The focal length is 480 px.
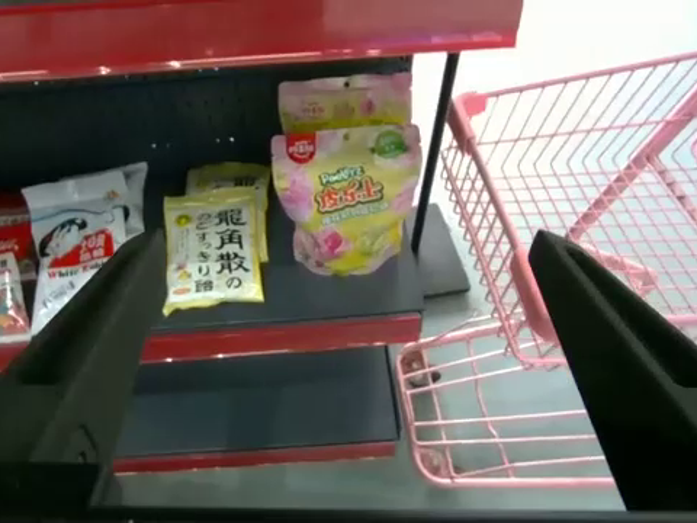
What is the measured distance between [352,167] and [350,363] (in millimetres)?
542

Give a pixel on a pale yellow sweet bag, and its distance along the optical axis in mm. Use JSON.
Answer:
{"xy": [214, 250], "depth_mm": 629}

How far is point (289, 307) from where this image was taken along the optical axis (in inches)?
24.21

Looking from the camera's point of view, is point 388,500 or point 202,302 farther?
point 388,500

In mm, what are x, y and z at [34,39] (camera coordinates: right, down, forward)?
(-180, -127, 258)

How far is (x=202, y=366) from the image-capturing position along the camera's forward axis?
38.11 inches

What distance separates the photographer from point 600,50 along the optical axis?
201.7 cm

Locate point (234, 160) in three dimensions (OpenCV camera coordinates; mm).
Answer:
(-181, -159, 741)

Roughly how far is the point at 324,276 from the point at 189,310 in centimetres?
18.2

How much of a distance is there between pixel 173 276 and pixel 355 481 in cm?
58.3

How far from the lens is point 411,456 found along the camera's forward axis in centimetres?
89.4

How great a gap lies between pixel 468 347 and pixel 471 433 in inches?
7.03

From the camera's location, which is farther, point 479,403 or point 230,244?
point 479,403

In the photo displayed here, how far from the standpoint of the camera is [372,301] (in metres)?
0.62

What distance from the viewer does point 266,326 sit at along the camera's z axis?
23.63 inches

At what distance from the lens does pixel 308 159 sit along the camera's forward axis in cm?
53.5

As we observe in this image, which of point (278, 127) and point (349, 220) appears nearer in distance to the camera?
point (349, 220)

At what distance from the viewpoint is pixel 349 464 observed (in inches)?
37.66
